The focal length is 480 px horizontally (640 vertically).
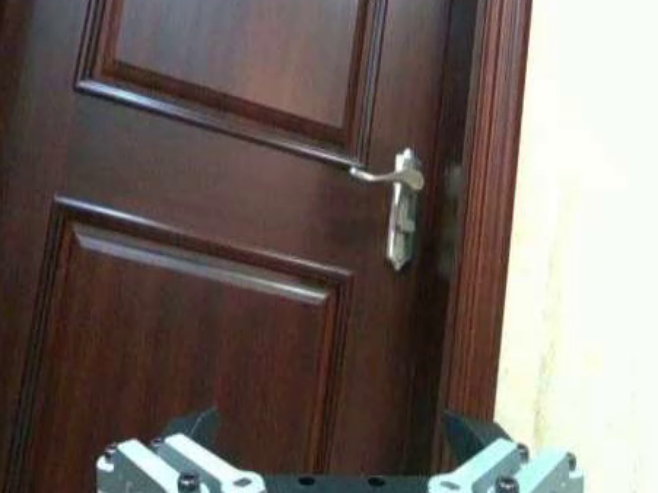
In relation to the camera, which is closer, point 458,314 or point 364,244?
point 458,314

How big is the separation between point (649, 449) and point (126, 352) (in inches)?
30.77

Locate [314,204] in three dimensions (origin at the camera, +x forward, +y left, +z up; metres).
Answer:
(0.745, 0.023, 0.049)

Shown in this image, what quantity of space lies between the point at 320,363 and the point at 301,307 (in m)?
0.072

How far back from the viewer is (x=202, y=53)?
0.725 meters

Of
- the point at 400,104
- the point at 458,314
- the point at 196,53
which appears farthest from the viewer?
the point at 400,104

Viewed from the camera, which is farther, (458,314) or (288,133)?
(288,133)

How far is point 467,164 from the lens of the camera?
2.293 feet

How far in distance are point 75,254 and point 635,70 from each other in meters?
0.887

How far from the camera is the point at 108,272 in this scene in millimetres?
668

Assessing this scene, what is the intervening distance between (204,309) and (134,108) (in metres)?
0.248

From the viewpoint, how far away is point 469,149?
0.701m

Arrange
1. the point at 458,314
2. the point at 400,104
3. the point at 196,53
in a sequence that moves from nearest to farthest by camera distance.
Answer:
the point at 458,314
the point at 196,53
the point at 400,104

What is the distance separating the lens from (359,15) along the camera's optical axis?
0.788 meters

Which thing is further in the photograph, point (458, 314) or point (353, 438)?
point (353, 438)

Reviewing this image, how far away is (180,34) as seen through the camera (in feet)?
2.359

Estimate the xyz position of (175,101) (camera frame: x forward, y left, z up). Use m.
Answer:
(0.710, 0.232, 0.165)

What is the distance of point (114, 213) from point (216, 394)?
0.249 meters

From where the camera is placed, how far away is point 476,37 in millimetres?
728

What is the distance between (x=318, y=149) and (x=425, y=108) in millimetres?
191

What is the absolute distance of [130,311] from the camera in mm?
670

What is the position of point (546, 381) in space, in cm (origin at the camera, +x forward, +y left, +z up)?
(69.4, -31.5, -14.7)

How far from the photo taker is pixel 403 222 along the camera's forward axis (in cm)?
76.1
